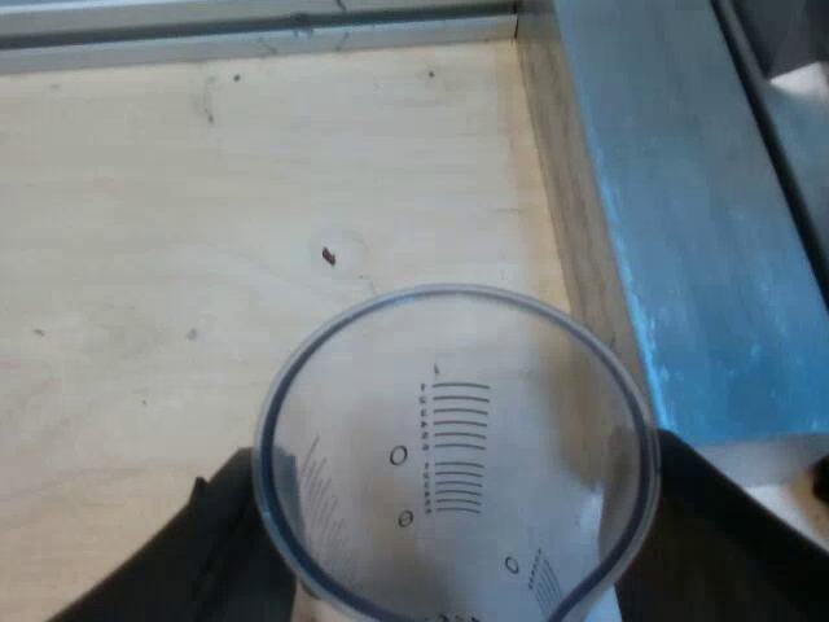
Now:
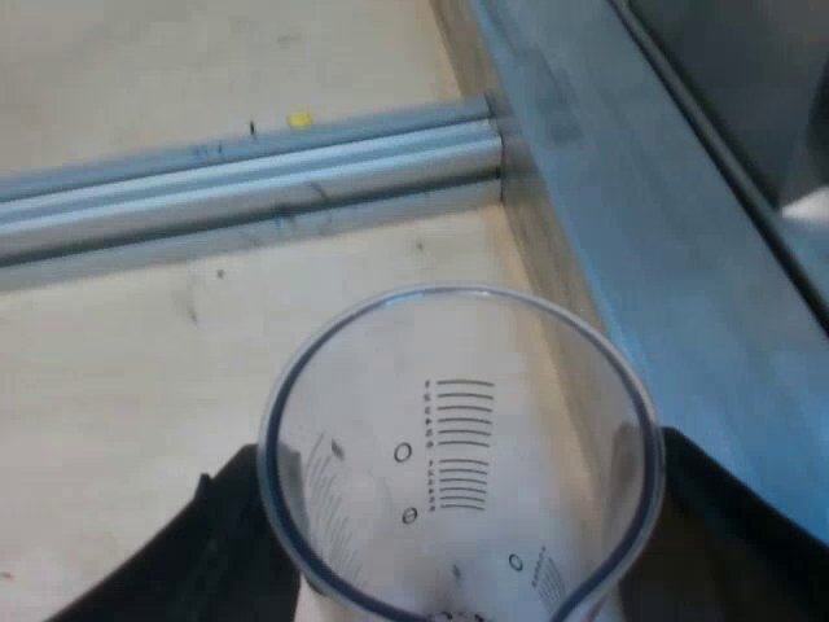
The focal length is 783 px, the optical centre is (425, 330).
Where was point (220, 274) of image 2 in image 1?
[238, 78]
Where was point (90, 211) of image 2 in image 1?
[116, 1]
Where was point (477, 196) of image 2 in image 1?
[493, 29]
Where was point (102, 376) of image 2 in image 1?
[124, 165]
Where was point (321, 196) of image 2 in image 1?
[341, 9]
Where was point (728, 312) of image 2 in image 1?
[704, 170]
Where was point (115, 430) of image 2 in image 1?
[137, 217]
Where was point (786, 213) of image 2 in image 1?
[775, 82]
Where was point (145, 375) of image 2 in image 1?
[164, 169]
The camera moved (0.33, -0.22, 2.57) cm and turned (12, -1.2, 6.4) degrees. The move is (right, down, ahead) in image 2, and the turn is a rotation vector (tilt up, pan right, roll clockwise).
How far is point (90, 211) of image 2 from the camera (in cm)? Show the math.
Match in image 1: (116, 1)
Lens distortion: small
Corrected for the turn = (116, 1) rotated by (-12, 1.2, -6.4) degrees = (128, 215)
Shift in x = 128 - 90 = 38 px
Pixels from centre = 128 - 425 = -297 px
Depth = (focal length * move right - pixels from centre * move ahead) / shift = (783 * 0.33 - (-297) * 2.57) / 38 = (258.39 - (-763.29)) / 38 = 1021.68 / 38 = 26.9 cm
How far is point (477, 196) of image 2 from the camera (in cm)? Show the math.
Match in image 1: (493, 29)
Lens distortion: small
Corrected for the turn = (493, 29) rotated by (-12, 1.2, -6.4) degrees = (482, 199)
Shift in x = 482 - 477 = 5 px, too small to triangulate
Estimated depth: about 29.6 cm
